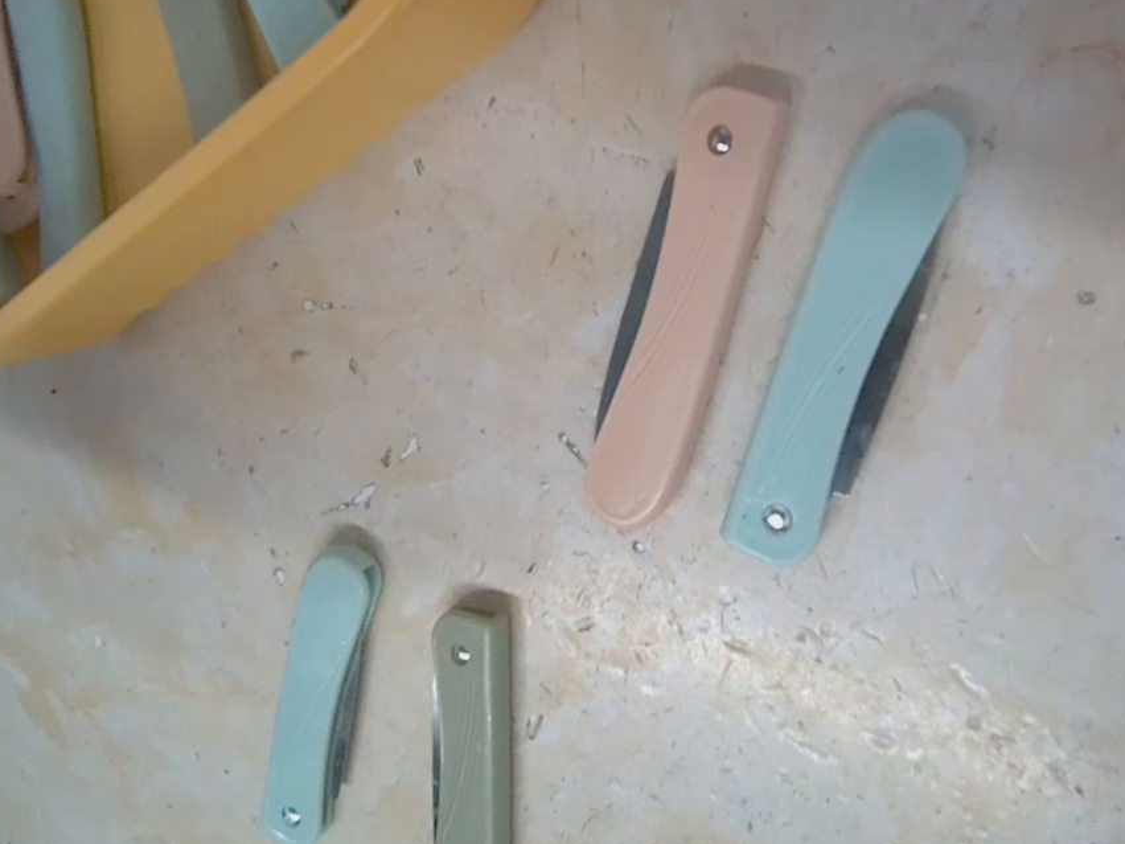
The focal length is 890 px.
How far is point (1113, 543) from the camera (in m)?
0.185
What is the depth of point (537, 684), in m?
0.242
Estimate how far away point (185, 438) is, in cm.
27.4
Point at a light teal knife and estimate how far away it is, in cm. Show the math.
Pixel: (855, 312)
Edge pixels: (766, 561), (929, 111)
Size in the image = sqrt((929 - 766)^2 + (561 - 111)^2) = 479 px
Real size: about 9.7 cm
Depth = focal length * real size / size in the image = 890 * 9.7 / 479 = 18.0 cm
